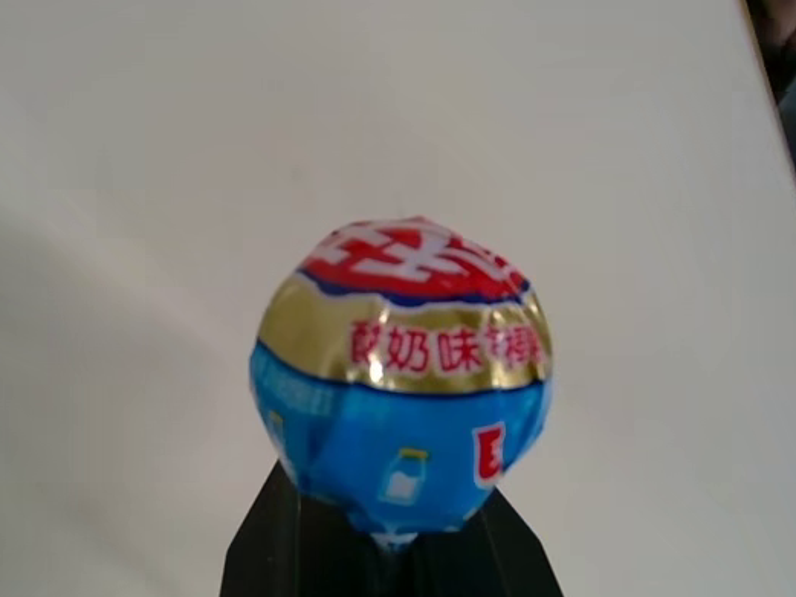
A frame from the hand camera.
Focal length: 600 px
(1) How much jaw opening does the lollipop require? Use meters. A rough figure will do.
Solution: About 0.03 m.
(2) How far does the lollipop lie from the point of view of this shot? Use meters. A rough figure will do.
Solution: About 0.06 m.
